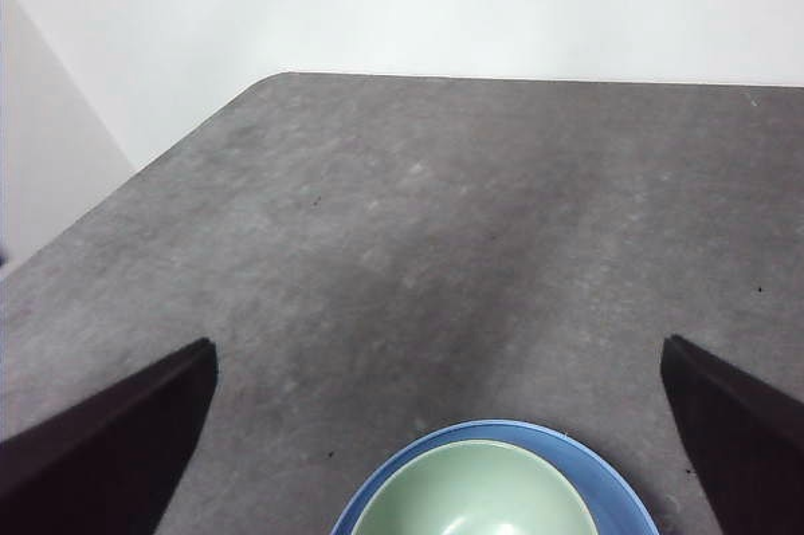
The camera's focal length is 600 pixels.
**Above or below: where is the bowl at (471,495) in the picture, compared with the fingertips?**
Below

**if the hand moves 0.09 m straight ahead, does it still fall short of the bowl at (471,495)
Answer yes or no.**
Yes

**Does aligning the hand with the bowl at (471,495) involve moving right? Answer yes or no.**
Yes

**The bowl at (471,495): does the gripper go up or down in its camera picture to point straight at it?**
Down

